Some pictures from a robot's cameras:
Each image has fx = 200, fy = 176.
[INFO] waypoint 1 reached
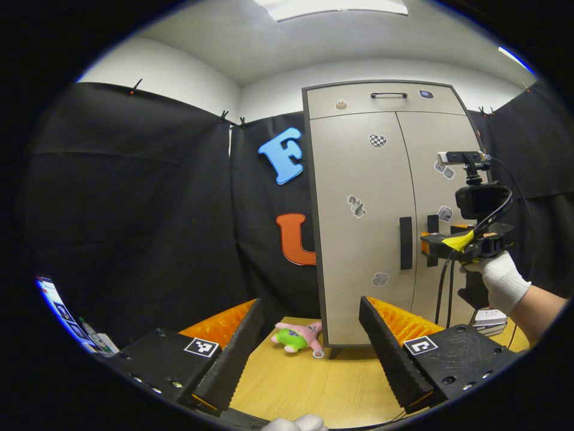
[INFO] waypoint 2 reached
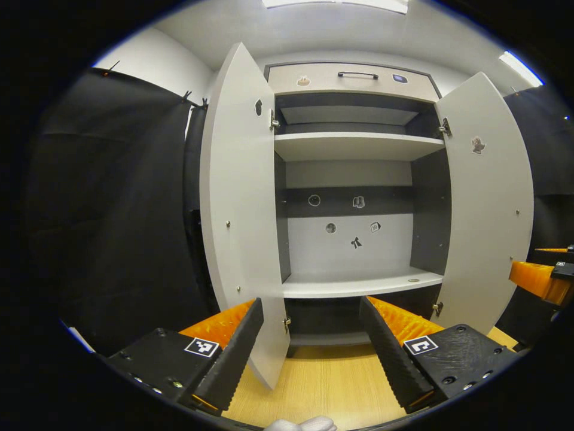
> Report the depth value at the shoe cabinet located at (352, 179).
I'd estimate 23.3 inches.
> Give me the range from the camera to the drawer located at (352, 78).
It's roughly 12.4 inches from the lens.
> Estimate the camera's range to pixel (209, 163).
6.9 inches.
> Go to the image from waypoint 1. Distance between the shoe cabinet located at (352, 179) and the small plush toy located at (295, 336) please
About 28.3 inches, straight-line.
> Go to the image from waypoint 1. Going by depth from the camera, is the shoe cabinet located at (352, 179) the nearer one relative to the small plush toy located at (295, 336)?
Yes
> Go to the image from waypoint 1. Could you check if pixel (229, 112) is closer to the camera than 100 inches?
Yes
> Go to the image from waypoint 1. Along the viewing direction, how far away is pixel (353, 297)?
17.7 inches.
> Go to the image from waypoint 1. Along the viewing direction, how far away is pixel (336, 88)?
That's 17.6 inches.
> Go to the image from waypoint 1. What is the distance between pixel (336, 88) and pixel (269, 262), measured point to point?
Best guess: 38.4 inches.
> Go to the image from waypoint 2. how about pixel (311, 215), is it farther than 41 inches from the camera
No
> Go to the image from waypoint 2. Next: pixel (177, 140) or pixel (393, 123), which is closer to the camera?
Should be pixel (393, 123).
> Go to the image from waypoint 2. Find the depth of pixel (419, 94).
The depth is 11.6 inches.
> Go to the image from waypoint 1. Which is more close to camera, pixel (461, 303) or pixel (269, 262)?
That's pixel (461, 303).
